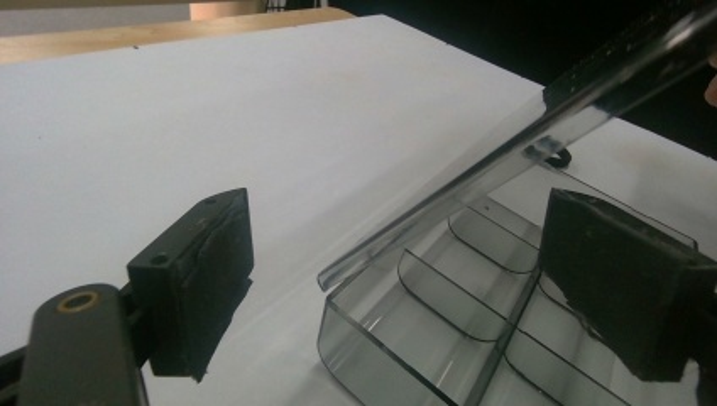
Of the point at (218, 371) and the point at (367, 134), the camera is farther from the point at (367, 134).
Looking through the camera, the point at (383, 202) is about 10 inches away.
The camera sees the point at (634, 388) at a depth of 7 inches.
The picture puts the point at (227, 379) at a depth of 6 inches.
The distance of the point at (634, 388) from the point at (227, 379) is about 7 inches.
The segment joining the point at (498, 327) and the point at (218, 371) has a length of 5 inches.
